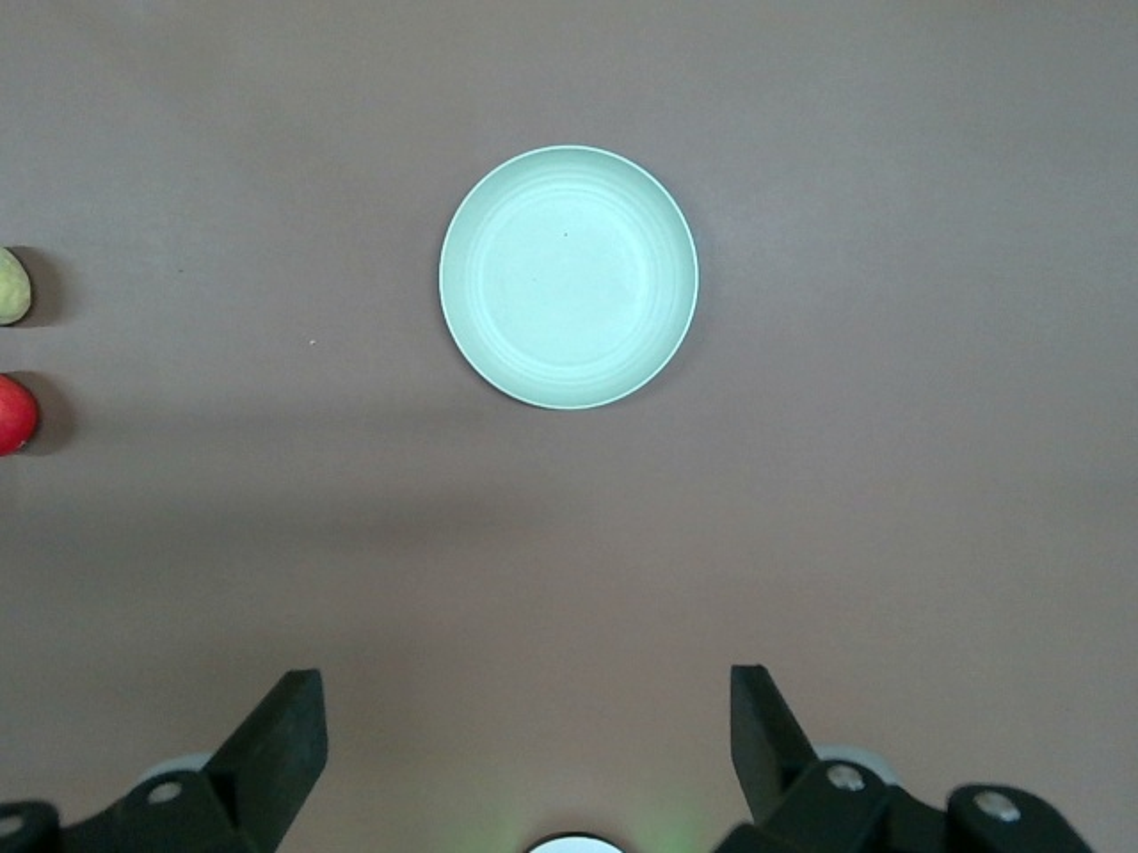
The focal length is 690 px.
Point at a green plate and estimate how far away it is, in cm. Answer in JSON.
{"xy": [569, 278], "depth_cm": 61.7}
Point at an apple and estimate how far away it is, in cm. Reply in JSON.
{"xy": [16, 413], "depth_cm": 58.8}
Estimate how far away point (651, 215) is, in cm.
60.6
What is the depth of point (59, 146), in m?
0.59
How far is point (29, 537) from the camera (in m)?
0.66
